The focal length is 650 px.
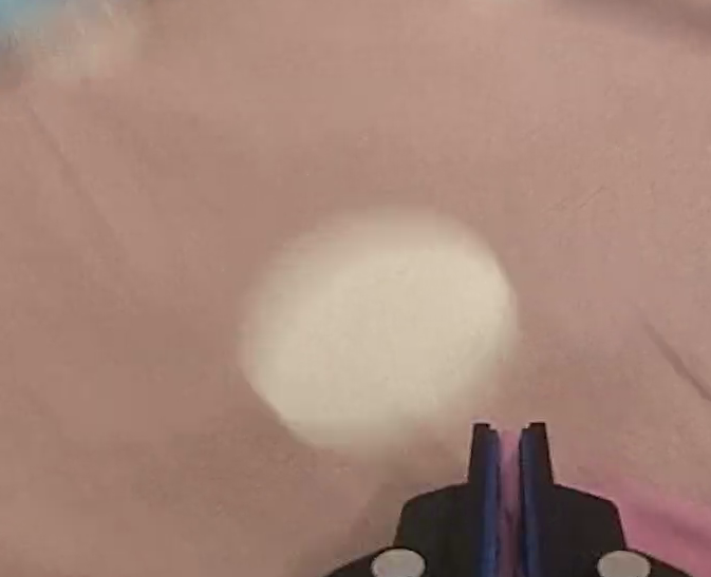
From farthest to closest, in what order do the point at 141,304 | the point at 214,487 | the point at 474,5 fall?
the point at 474,5 → the point at 141,304 → the point at 214,487

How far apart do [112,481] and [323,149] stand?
114 millimetres

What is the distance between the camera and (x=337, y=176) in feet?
0.633

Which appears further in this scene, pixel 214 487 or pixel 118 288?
pixel 118 288

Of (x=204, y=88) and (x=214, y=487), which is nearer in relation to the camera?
(x=214, y=487)

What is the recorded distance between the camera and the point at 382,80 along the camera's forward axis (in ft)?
0.685

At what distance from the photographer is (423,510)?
100 millimetres

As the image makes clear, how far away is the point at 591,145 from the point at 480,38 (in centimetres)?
6.1

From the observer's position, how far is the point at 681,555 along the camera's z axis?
0.409 feet

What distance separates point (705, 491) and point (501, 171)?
107 mm

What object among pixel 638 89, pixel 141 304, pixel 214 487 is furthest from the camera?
pixel 638 89

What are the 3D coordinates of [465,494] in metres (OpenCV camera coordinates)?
(0.017, 0.033, 0.101)

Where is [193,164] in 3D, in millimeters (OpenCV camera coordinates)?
(-52, -38, 199)

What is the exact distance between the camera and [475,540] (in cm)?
8.8

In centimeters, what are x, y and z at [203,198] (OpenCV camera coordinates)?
(-4.7, -2.7, 19.4)

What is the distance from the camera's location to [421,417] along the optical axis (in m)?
0.152

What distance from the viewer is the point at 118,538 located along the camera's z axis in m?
0.150

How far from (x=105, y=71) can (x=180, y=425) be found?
132 mm

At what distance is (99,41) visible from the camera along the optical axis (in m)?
0.222

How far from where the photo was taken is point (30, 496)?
0.511ft

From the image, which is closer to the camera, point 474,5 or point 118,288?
point 118,288
